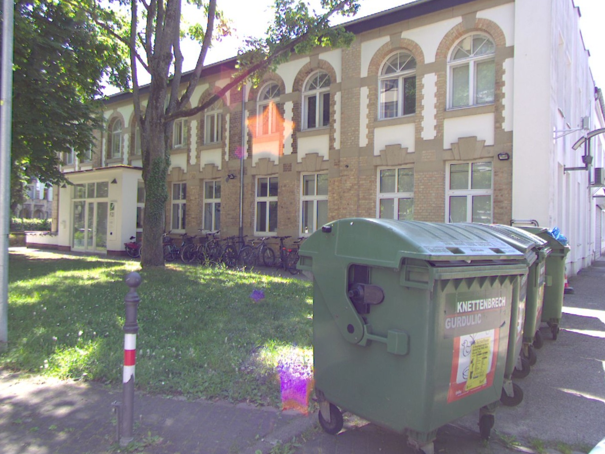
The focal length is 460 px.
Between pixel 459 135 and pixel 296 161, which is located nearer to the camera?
pixel 459 135

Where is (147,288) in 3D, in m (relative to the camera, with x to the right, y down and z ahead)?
(-2.87, 1.10, 8.19)

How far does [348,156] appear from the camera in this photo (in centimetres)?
1495

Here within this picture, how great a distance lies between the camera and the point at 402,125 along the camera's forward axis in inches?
557

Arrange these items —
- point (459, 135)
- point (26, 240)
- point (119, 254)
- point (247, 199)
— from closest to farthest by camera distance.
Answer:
point (459, 135) → point (247, 199) → point (119, 254) → point (26, 240)

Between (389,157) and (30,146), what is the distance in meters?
10.8

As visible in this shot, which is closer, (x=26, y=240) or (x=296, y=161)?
(x=296, y=161)

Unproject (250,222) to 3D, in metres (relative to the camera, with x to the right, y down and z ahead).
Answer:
(-2.02, -0.17, 17.34)

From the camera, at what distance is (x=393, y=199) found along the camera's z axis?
15023 mm

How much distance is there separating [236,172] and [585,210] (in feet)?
44.6

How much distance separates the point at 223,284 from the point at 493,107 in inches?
340

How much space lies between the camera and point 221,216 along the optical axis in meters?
18.2

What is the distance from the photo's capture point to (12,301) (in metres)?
6.38

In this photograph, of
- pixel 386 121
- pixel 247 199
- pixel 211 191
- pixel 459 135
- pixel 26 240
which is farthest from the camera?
pixel 26 240

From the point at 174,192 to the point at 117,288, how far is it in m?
12.8

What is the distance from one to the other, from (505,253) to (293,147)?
1350 cm

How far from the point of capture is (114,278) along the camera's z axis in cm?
923

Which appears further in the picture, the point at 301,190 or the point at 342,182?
the point at 301,190

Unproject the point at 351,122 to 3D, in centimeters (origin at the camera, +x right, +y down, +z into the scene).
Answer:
(153, -322, 1492)

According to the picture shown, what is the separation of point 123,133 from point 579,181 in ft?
62.8

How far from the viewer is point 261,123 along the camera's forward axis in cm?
1773

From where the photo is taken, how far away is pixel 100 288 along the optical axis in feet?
27.2

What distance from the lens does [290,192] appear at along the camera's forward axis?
53.6 feet
